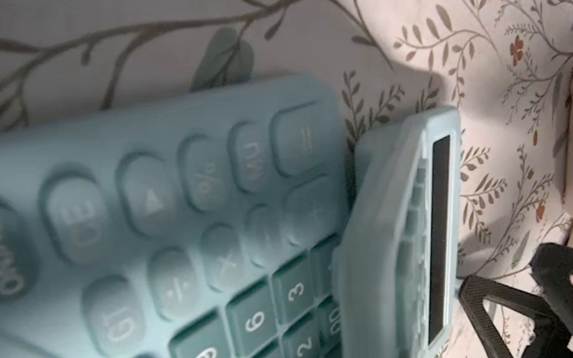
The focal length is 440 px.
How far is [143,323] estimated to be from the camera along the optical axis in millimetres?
107

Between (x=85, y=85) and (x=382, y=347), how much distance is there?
3.43 inches

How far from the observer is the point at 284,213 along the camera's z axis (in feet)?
0.44

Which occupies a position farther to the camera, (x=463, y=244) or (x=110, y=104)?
(x=463, y=244)

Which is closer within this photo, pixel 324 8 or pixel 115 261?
pixel 115 261

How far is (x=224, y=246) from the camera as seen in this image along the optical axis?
0.12 meters

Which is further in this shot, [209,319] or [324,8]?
[324,8]

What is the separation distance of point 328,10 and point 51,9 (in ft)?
0.25

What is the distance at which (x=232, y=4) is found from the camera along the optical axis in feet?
0.44

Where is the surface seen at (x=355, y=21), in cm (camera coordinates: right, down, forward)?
(2.6, -5.1, 16.0)

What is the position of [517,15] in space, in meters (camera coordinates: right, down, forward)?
(0.124, -0.083, 0.225)

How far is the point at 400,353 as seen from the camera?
3.22 inches

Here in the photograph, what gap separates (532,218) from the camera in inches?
11.44

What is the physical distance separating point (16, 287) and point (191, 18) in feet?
0.24

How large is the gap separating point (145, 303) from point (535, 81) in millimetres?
247

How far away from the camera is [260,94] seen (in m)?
0.12

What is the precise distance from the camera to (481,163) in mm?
232

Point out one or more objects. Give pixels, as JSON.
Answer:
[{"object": "teal calculator", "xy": [404, 266]}]
